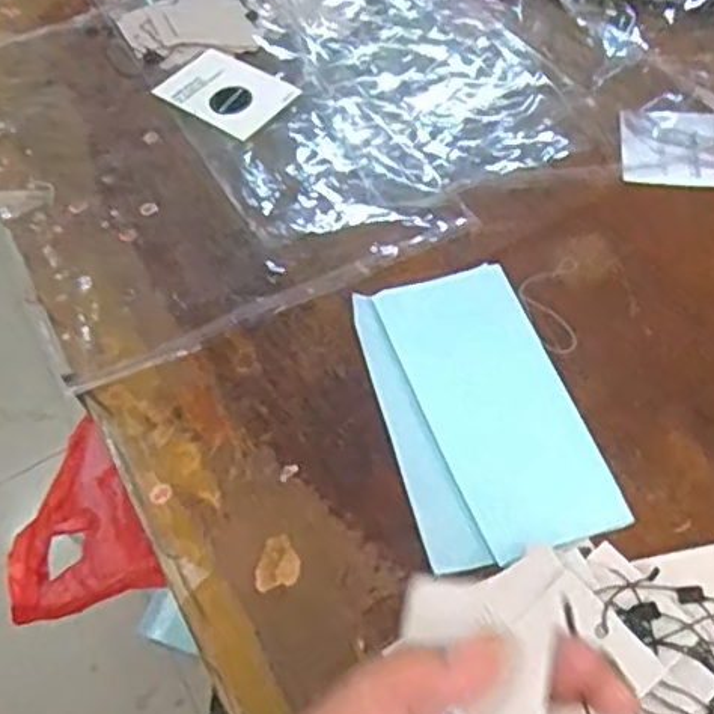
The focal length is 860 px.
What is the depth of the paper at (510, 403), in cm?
42.6
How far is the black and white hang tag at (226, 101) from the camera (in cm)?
60.6
